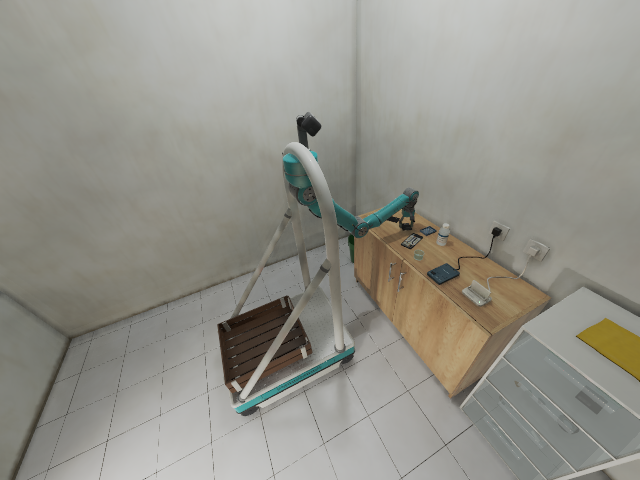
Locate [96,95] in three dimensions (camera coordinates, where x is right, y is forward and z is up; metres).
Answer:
(-1.273, 1.361, 0.823)

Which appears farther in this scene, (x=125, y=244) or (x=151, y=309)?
(x=151, y=309)

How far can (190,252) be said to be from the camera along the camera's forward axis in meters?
2.112

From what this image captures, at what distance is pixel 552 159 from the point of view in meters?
0.963

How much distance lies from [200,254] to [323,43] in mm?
1941

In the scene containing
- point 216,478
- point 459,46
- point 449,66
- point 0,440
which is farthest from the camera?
point 0,440

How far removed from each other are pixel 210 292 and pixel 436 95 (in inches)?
94.51

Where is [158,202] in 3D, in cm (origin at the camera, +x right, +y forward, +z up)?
(-121.0, 179.1, 28.1)

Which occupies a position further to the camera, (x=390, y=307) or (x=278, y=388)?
(x=390, y=307)

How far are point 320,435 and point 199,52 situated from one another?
2.394 m

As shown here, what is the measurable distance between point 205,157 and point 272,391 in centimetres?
164.8

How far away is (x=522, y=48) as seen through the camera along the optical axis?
0.935 m

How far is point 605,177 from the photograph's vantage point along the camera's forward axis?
0.846 metres

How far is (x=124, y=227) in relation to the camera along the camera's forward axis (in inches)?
70.24

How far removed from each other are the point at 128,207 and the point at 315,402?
6.138 feet

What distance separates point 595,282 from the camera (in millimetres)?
968

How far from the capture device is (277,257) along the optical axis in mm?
2562

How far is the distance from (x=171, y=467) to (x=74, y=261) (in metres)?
1.546

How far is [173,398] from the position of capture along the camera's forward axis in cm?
162.7

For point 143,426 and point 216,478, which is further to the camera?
point 143,426

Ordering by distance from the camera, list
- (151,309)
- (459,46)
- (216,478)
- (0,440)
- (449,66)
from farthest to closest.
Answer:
(151,309), (0,440), (216,478), (449,66), (459,46)

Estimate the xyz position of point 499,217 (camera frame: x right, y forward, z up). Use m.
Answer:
(0.929, 1.236, 0.116)

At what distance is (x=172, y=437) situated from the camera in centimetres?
145.6
